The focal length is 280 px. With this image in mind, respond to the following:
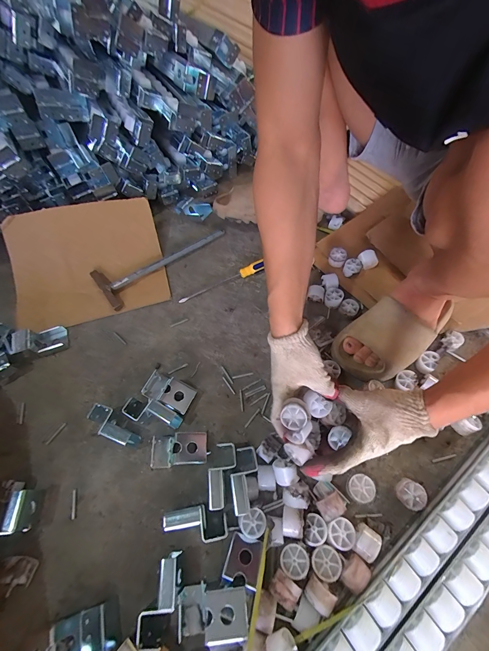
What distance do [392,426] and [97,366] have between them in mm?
484

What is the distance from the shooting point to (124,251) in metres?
0.629

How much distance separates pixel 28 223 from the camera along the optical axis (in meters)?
0.579

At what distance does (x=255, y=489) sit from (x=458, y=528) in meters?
0.257

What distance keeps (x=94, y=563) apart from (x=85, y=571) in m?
0.012

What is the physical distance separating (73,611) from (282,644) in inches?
10.17

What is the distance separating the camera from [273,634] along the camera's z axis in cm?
31.6

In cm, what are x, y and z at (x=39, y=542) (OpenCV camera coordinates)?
(-28.4, 30.1, 39.3)

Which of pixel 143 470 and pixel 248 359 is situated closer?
pixel 143 470

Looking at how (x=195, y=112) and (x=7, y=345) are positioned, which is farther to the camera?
(x=195, y=112)

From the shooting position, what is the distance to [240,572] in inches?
13.54

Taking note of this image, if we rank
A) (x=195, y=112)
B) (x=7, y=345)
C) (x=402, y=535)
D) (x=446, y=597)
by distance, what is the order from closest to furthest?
(x=446, y=597) < (x=402, y=535) < (x=7, y=345) < (x=195, y=112)

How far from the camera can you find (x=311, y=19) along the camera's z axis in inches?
9.54

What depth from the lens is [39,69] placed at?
577 mm

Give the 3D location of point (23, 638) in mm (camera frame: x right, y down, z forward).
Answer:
(-265, 375, 339)

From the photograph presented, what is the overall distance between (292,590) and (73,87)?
2.790 ft

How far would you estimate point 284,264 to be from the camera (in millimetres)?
361

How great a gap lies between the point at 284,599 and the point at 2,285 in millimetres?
798

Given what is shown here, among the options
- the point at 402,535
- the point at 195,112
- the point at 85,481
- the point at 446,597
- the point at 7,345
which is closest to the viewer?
the point at 446,597

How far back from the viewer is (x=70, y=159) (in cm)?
62.5

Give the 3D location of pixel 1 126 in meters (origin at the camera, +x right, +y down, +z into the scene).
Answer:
(-0.473, -0.388, 0.551)

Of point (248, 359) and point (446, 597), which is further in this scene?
point (248, 359)

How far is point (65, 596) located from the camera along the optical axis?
1.186 ft
